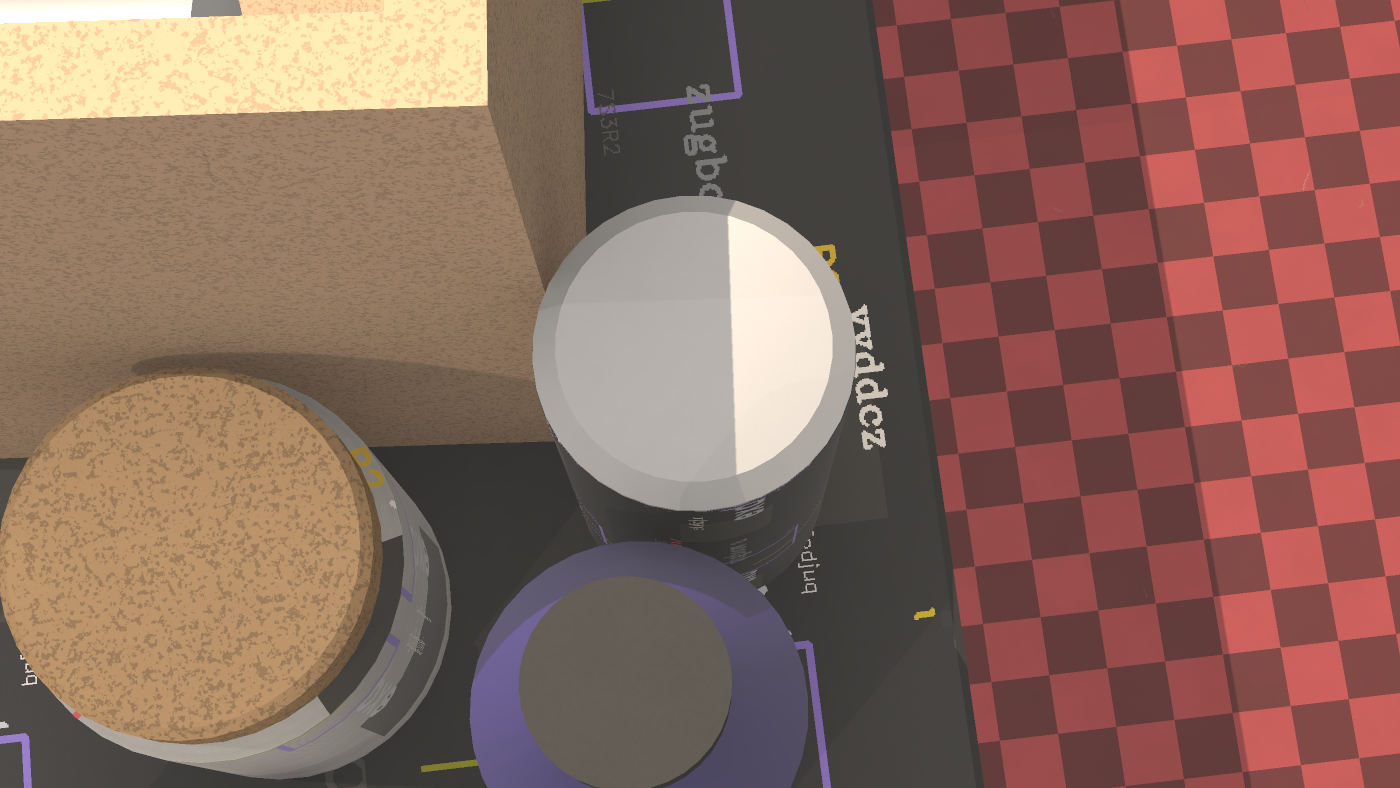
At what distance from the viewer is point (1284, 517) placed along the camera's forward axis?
1332 mm

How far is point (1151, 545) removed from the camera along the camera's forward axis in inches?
52.32

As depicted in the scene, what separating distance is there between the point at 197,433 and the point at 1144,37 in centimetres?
109.4

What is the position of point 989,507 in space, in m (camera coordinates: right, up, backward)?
(0.174, -0.068, -1.335)

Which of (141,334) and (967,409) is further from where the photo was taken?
(967,409)

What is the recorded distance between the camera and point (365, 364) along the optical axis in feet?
1.359

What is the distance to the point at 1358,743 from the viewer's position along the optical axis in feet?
4.275

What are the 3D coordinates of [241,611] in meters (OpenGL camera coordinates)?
(-0.080, -0.038, -0.386)

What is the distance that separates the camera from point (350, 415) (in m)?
0.459

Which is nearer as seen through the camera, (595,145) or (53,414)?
(53,414)

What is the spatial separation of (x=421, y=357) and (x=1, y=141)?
0.133 meters

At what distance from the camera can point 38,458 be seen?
0.392 metres

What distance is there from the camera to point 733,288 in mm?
361

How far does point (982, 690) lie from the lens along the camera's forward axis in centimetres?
131.2

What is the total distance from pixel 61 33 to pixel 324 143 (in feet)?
0.116

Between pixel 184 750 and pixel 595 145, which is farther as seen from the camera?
pixel 595 145

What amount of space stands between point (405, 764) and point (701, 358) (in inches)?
6.30
